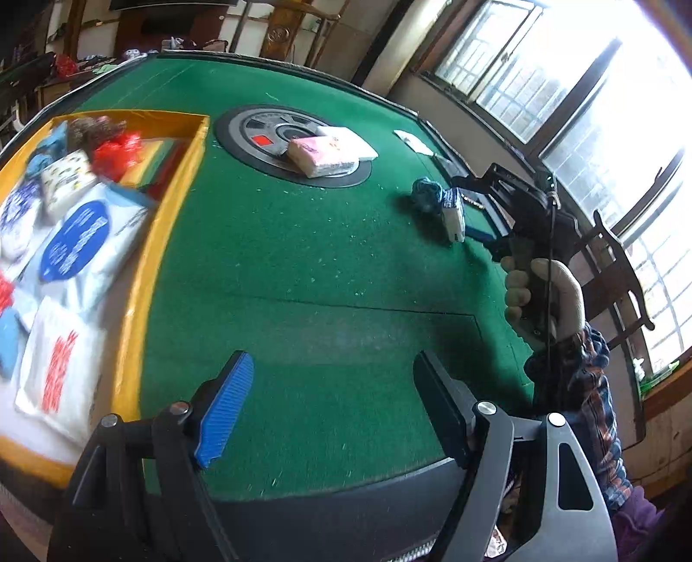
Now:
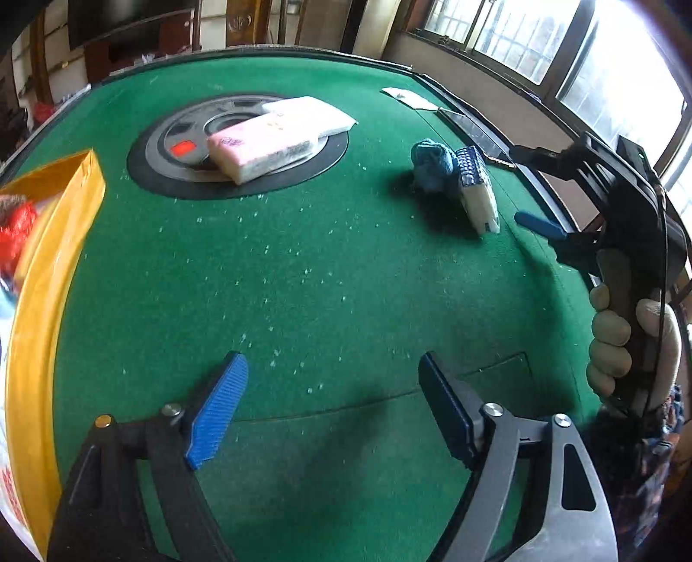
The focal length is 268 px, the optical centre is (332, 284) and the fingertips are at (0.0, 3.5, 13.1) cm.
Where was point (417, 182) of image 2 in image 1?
[418, 205]
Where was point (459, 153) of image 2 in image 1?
[447, 190]
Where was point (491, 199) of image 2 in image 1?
[460, 219]
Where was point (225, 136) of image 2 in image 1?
[303, 143]
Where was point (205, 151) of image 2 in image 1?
[282, 148]
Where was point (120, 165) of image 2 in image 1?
[210, 135]
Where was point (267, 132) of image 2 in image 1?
[330, 149]
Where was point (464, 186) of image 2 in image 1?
[444, 208]
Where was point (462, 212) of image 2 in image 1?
[441, 226]
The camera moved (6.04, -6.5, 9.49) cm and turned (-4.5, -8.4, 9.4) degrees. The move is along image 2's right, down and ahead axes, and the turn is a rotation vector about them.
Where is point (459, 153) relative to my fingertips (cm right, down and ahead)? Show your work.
In image 1: (447, 190)
Lens distortion: too large to triangulate
Depth ~ 19.9 cm
Right of the camera ~ 11.4 cm
Down from the camera ~ -11.8 cm
Offset = (right, down, depth) - fingertips = (11.4, -11.8, 19.9) - (0.0, 3.5, 13.1) = (11.4, -15.3, 6.8) cm
Between the fingers? no
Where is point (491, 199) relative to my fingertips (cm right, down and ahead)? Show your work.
In image 1: (460, 219)
Lens distortion: large, but it mostly cancels out here
Without the rotation = (460, 219) rotated by (4.5, 8.4, -9.4) degrees = (500, 164)
Parallax in y = 164 - 199 = -35 px
Pixels from centre = 164 - 284 = -120 px
Depth = (focal length * move down - pixels from centre * move ahead) / parallax = (268 * (-6.5) - (-120) * 9.49) / (-35) = (-1742 - (-1138.8)) / (-35) = -603.2 / (-35) = 17.2 cm
Right of the camera ~ 12.3 cm
Down from the camera ~ -6.5 cm
Offset = (right, down, depth) - fingertips = (12.3, -6.5, 17.2) - (0.0, 3.5, 13.1) = (12.3, -10.0, 4.1) cm
Between the fingers? no
